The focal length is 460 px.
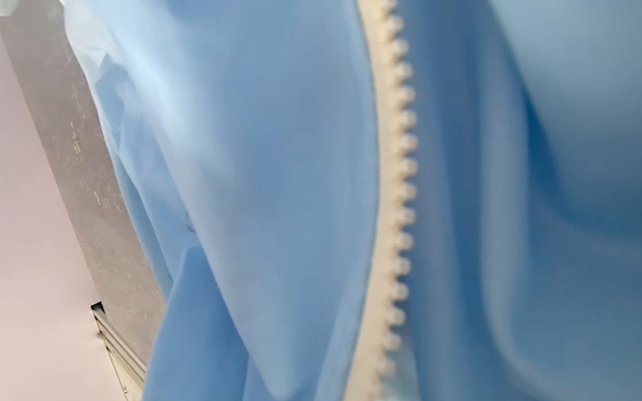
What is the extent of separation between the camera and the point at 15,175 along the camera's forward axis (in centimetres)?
58.3

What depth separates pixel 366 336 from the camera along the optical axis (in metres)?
0.079

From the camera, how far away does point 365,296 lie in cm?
8.2

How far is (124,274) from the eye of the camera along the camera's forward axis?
1.571 feet

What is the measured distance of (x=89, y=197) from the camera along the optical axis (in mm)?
477

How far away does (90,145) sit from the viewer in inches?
16.12

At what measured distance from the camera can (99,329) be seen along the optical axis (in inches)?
27.48

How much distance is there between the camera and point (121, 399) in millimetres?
752

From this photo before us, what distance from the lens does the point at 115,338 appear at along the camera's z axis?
63.7cm
